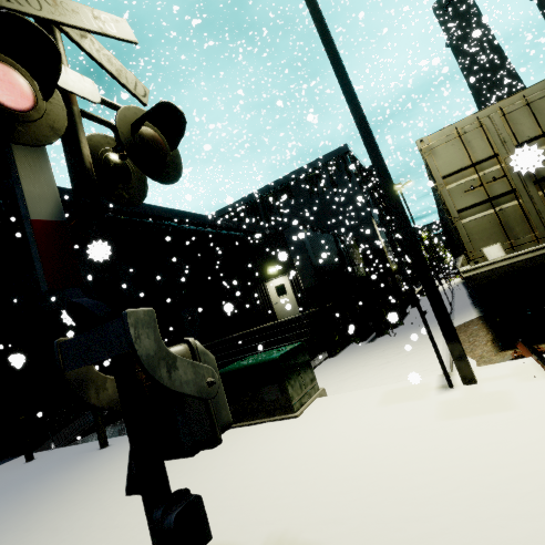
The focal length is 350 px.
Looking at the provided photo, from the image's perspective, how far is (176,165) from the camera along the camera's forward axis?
327cm

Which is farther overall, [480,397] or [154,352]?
[480,397]

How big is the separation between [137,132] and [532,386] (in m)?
5.08

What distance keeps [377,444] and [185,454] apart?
8.52ft

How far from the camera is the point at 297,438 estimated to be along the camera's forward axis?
5112 millimetres

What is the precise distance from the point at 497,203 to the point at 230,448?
20.5 feet

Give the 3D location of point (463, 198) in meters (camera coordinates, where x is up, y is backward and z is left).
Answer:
(1.42, -6.85, -3.58)

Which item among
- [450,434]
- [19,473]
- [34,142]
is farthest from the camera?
[19,473]

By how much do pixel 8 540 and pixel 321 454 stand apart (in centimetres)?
425

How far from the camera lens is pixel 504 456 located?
316cm

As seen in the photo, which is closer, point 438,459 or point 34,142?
point 34,142

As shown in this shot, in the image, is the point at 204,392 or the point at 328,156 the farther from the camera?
the point at 328,156

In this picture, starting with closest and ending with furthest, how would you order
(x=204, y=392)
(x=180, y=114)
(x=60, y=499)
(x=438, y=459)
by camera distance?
(x=204, y=392) → (x=180, y=114) → (x=438, y=459) → (x=60, y=499)

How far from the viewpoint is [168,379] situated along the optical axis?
220cm

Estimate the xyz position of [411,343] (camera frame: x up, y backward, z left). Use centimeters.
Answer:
(-194, -1025, -382)

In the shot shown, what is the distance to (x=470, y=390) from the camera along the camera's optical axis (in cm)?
491

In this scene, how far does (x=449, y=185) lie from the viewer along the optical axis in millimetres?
6961

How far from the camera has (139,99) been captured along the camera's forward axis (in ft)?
10.9

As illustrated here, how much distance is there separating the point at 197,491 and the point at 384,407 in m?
2.75

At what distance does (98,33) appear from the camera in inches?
119

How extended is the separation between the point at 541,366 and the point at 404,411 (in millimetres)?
1908

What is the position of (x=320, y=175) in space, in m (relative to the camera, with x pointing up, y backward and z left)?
(10.35, -37.16, -4.95)

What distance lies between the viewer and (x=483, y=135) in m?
6.66
